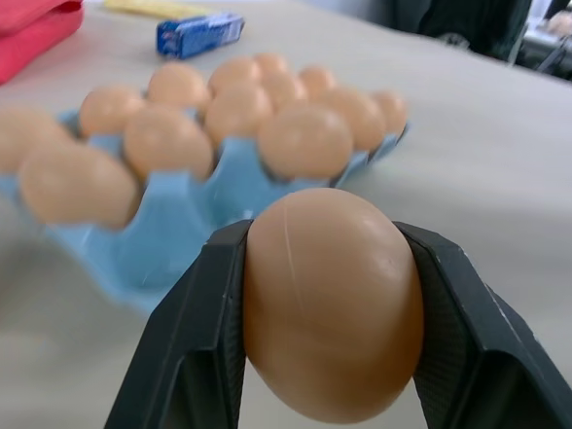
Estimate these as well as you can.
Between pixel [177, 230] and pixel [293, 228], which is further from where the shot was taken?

Pixel [177, 230].

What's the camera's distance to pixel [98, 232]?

14.8 cm.

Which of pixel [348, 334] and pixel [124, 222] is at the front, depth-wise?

Pixel [348, 334].

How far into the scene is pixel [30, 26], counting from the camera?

31.4 cm.

